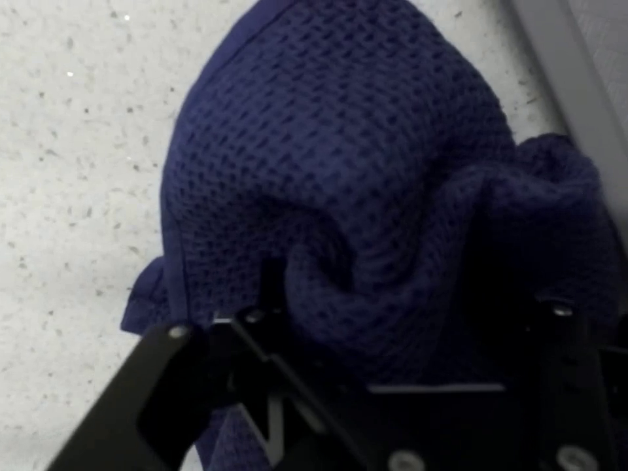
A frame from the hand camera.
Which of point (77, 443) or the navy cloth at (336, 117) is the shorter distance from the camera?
point (77, 443)
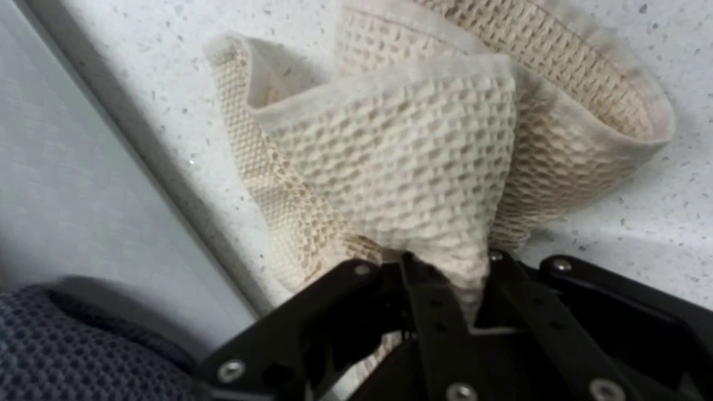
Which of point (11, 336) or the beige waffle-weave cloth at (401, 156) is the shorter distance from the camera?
beige waffle-weave cloth at (401, 156)
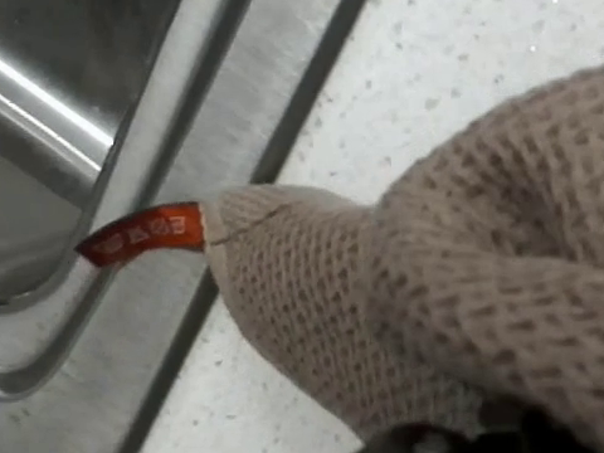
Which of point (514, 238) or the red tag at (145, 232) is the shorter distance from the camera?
point (514, 238)
